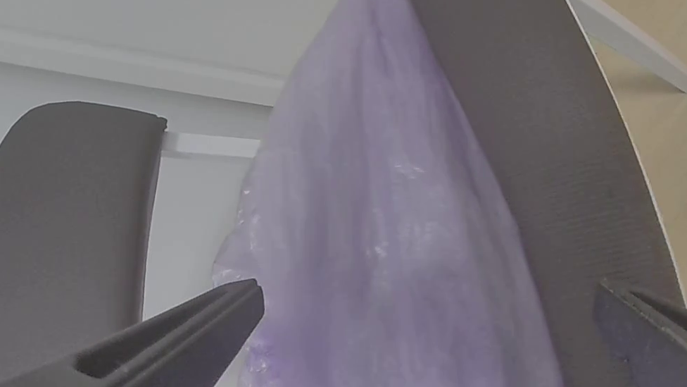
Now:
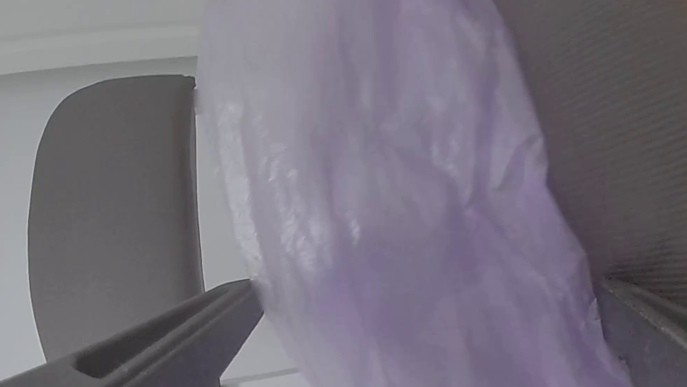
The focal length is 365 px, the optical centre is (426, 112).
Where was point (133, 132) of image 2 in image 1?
[95, 161]
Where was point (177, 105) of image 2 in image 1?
[145, 143]
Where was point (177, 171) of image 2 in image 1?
[132, 211]
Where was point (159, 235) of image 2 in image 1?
[104, 272]
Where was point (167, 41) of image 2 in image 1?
[144, 68]
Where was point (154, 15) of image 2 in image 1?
[137, 40]
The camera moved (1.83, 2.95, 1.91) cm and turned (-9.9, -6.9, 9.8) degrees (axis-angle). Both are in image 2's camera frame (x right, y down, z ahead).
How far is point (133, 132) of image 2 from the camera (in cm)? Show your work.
Same point in image 1: (95, 161)
Lens distortion: too large to triangulate
Estimated depth ≈ 33.7 cm
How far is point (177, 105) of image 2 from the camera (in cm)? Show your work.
Same point in image 1: (145, 143)
Lens distortion: too large to triangulate
Estimated depth ≈ 37.0 cm
